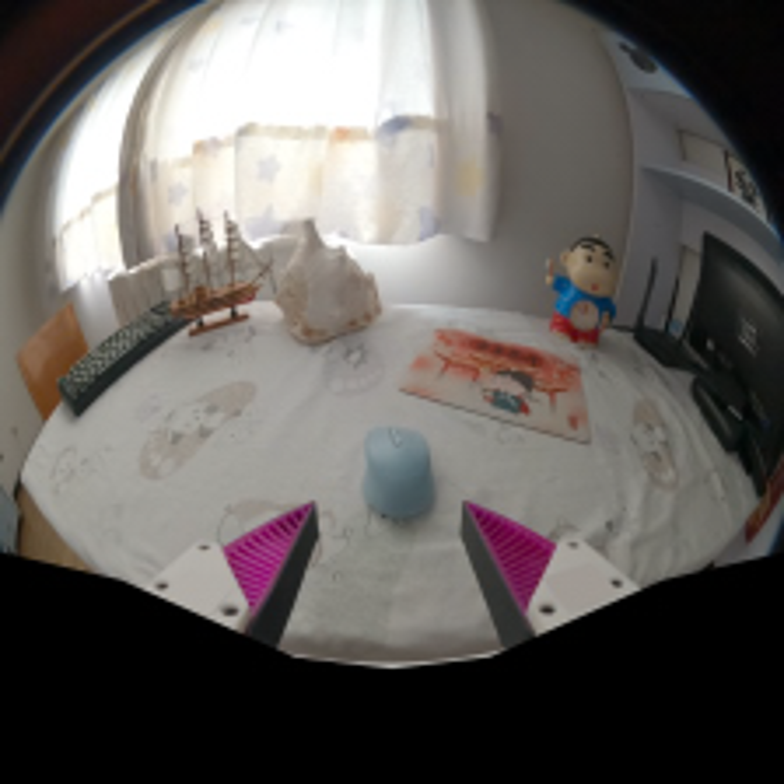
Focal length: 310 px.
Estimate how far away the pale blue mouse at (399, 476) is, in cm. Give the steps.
True size ≈ 5.6 cm
Endpoints: (365, 476), (432, 476)
Apparent size = 432 − 365 = 67 px
Distance = focal length × true size ÷ apparent size = 310 × 5.6 ÷ 67 = 25.9 cm
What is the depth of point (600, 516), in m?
0.240
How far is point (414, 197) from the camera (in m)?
0.562
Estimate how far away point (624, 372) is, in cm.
45.7
